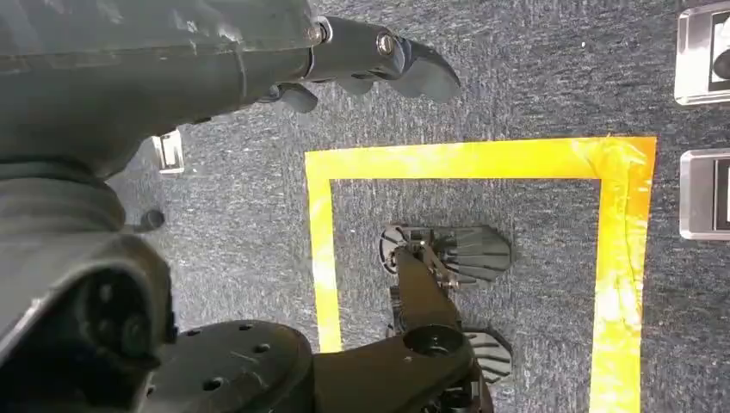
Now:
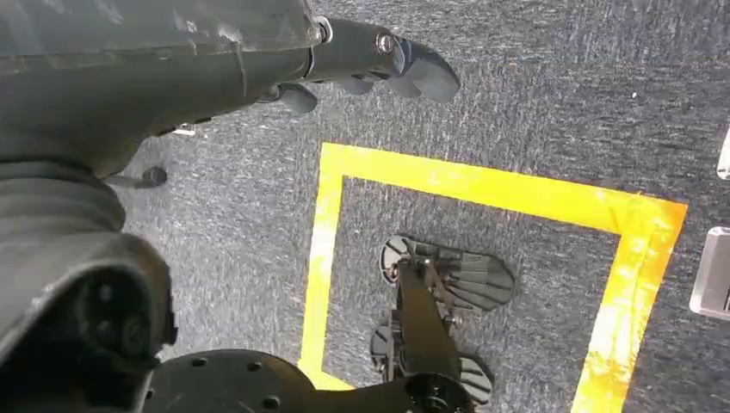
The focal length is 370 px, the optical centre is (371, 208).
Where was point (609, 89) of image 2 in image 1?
[559, 44]
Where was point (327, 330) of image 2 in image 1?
[342, 336]
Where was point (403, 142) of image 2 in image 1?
[380, 135]
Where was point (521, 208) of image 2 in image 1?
[502, 174]
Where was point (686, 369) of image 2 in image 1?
[691, 297]
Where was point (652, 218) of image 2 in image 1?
[626, 157]
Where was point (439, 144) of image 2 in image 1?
[414, 130]
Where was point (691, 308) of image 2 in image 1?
[682, 235]
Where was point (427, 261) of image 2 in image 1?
[422, 243]
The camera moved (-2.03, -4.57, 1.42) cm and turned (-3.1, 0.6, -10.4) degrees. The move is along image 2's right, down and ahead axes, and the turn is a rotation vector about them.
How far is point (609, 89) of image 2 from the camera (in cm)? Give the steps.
Match in image 1: (559, 44)
Lens distortion: small
Without the rotation = (559, 44) rotated by (3.1, -0.6, 10.4) degrees = (587, 58)
Parallax in y = 58 - 89 = -31 px
Pixels from centre = 58 - 208 = -150 px
Depth = (focal length * move down - pixels from centre * move ahead) / parallax = (370 * (-4.57) - (-150) * 1.42) / (-31) = (-1690.9 - (-213)) / (-31) = -1477.9 / (-31) = 47.7 cm
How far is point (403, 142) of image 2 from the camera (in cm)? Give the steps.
Match in image 1: (380, 135)
Lens distortion: small
Without the rotation = (380, 135) rotated by (3.1, -0.6, 10.4) degrees = (391, 117)
Parallax in y = 117 - 142 = -25 px
Pixels from centre = 117 - 208 = -91 px
Depth = (focal length * move down - pixels from centre * move ahead) / parallax = (370 * (-4.57) - (-91) * 1.42) / (-25) = (-1690.9 - (-129.22)) / (-25) = -1561.68 / (-25) = 62.5 cm
